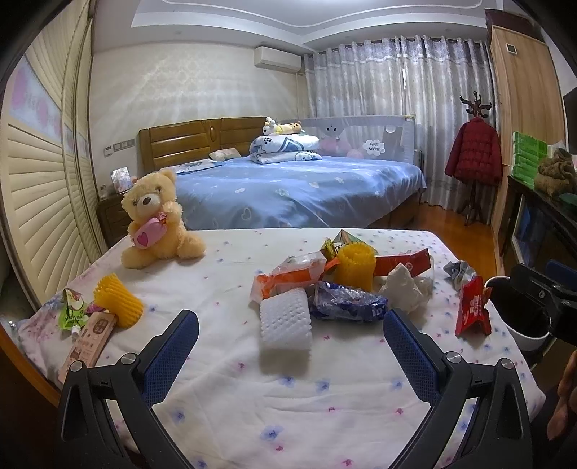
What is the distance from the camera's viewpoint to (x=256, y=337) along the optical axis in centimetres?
25.5

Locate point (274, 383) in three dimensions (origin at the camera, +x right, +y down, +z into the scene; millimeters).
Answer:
(-18, 136, 197)

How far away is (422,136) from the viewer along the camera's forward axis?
2036 millimetres

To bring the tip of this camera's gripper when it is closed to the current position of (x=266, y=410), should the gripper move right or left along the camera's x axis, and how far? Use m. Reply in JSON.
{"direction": "left", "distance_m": 0.023}

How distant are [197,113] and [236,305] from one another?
2.474 m

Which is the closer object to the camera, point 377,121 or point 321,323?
point 321,323

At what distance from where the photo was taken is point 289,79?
8.744 feet

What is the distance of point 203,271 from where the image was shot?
1.284 ft

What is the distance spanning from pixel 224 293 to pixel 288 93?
3.371m

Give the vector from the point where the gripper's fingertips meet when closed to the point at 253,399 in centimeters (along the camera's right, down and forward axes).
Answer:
(-3.7, 11.2, 4.9)

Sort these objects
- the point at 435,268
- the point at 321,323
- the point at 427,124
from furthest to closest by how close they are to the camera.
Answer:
the point at 427,124 > the point at 435,268 > the point at 321,323

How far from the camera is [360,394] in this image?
178 mm

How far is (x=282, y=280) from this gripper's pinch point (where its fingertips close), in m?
0.150

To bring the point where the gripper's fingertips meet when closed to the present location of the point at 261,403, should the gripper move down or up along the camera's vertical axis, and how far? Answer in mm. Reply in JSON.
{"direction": "down", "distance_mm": 113}

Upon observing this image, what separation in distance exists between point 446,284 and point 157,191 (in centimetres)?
54.1

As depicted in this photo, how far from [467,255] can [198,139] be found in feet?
8.843

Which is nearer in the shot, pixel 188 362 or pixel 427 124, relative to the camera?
pixel 188 362

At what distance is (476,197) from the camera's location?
178.5cm

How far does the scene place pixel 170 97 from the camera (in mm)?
1693

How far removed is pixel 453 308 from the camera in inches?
10.19

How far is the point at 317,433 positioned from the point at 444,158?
274.2cm

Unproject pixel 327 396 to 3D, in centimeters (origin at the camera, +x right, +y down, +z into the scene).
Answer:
(3.4, 14.3, 18.0)

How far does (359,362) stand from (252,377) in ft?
0.373

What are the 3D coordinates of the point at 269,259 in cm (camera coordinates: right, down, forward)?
(-4.2, 2.2, 42.2)

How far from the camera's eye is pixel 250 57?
2127 millimetres

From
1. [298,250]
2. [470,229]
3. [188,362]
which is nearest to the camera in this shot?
[188,362]

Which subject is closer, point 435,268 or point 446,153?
point 435,268
